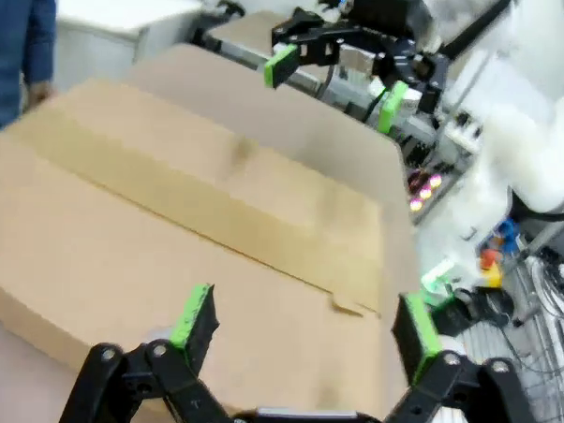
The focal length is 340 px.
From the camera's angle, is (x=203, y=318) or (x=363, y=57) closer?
(x=203, y=318)

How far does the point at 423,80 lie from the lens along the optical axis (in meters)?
0.24

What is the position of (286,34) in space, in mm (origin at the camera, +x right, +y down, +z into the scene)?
(2, -148, 256)

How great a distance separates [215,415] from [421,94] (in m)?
0.24

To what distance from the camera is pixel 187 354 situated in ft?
0.34

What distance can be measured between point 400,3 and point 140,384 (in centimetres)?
29.6

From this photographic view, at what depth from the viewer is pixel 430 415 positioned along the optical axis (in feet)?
0.23

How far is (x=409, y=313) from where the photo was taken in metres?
0.12

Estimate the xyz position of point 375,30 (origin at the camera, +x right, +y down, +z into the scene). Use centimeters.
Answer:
(8.1, -16.1, 26.2)

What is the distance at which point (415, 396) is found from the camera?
0.08 metres

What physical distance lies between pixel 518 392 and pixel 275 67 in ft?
0.78

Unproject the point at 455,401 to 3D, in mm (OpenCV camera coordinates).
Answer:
(57, 62, 89)

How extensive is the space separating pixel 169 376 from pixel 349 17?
0.30 metres

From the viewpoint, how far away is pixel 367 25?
26.2 centimetres

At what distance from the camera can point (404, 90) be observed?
217 mm

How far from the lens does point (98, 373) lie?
0.263ft

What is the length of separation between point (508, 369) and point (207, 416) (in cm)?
9.1

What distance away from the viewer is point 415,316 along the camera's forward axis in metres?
0.12

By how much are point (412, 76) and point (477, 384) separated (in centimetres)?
21.7
